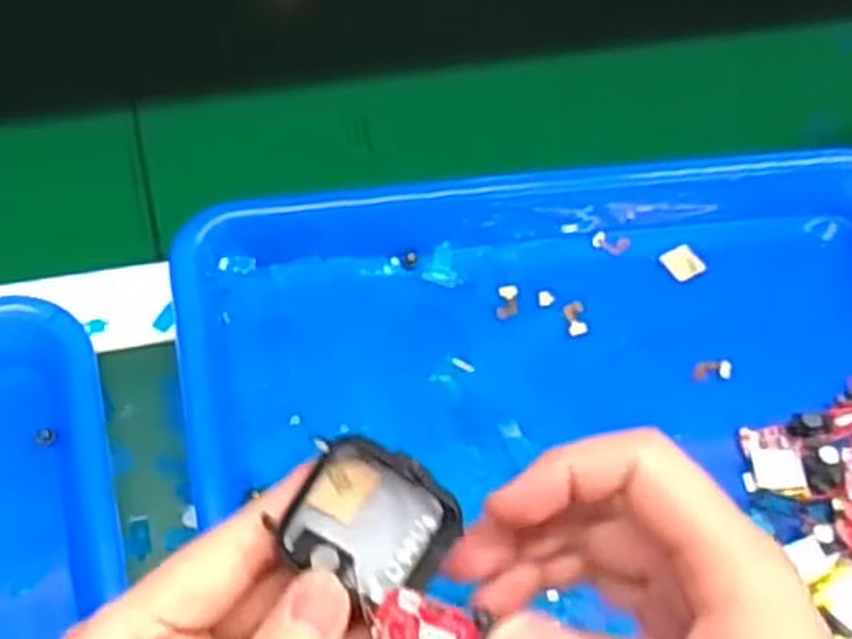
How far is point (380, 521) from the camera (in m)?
0.257
